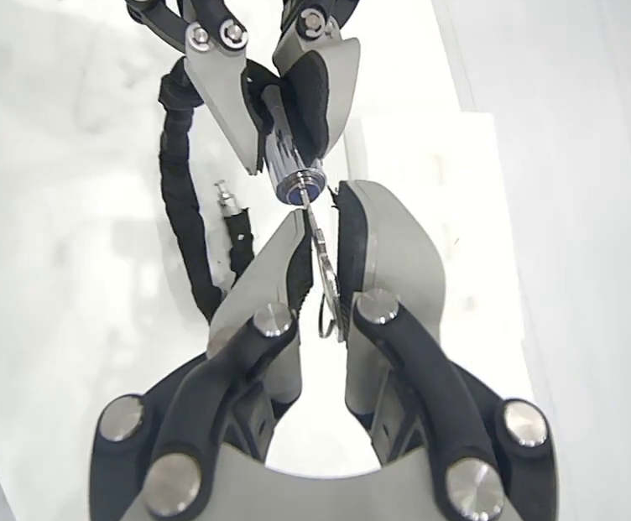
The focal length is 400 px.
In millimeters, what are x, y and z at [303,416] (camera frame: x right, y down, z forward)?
(-15, 171, 464)

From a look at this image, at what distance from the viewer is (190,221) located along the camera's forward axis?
1.291 ft

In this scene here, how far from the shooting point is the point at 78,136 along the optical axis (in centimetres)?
36.8

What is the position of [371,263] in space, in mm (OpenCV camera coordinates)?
(12, 1, 92)

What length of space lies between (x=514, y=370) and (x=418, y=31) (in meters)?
0.49

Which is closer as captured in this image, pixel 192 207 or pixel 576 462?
pixel 192 207

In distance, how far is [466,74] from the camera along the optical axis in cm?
128.0

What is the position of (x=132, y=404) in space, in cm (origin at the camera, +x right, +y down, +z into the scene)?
(-3.4, 2.6, 7.8)

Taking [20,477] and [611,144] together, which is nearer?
[20,477]

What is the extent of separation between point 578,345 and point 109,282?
5.528 ft

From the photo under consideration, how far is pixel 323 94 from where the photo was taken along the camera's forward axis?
137mm

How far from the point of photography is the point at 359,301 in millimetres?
84

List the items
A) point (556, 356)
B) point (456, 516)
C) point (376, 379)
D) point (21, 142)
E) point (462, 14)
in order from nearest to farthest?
point (456, 516)
point (376, 379)
point (21, 142)
point (462, 14)
point (556, 356)

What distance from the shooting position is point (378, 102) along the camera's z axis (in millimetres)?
478

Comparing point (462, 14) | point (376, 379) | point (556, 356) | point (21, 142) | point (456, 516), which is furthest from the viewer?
point (556, 356)

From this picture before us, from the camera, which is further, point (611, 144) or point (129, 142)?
point (611, 144)

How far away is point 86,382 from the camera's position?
0.39 m

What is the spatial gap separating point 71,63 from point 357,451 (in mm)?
507

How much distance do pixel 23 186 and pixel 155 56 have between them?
0.562 ft

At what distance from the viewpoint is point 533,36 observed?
55.29 inches

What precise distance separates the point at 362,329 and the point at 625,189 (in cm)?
208.8

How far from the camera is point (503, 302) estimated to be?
0.52 metres

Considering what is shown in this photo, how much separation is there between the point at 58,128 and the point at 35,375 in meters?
0.22
